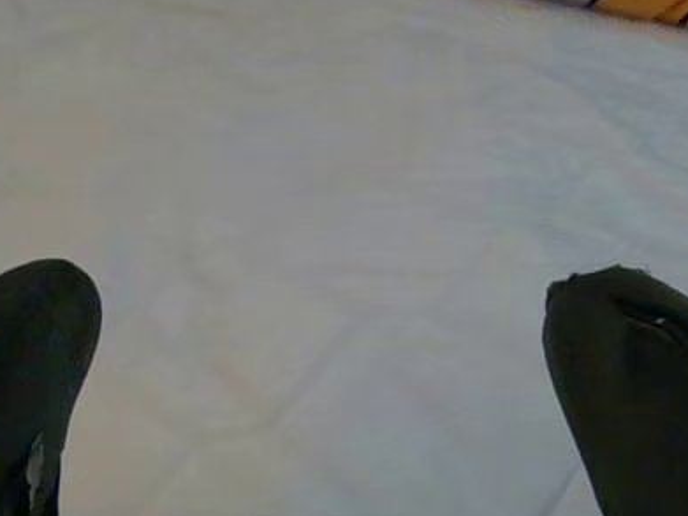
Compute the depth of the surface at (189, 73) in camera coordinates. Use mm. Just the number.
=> 626
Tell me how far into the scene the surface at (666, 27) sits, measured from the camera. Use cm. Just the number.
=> 66.4
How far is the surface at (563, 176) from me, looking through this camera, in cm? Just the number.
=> 50.0
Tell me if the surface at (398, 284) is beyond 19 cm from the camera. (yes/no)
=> yes
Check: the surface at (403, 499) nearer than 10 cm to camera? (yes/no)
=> no
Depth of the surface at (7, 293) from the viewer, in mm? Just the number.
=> 85
